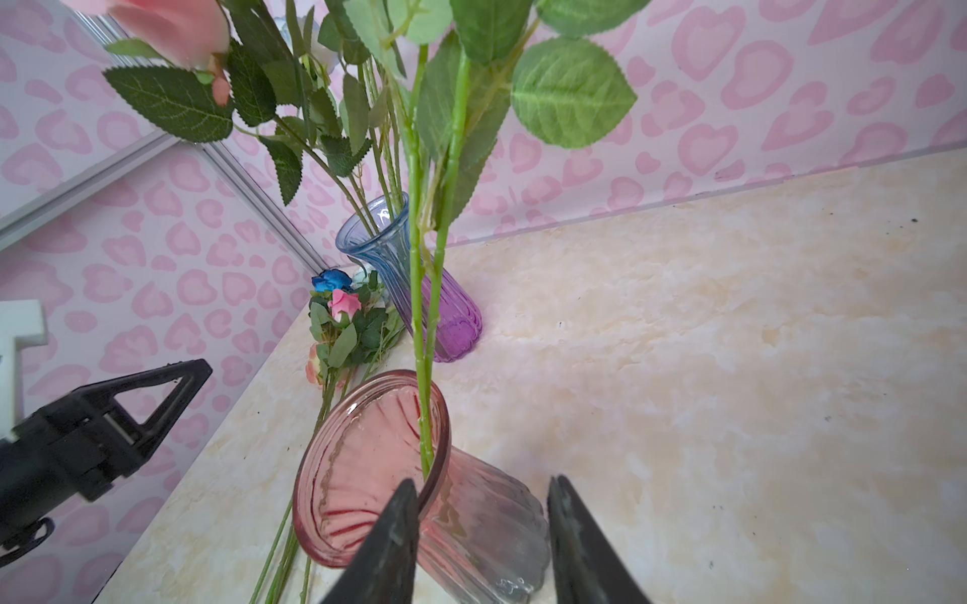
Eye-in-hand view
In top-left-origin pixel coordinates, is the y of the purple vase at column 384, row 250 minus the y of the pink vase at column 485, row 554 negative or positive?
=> negative
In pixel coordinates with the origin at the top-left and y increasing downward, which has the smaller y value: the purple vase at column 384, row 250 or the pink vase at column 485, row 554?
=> the purple vase
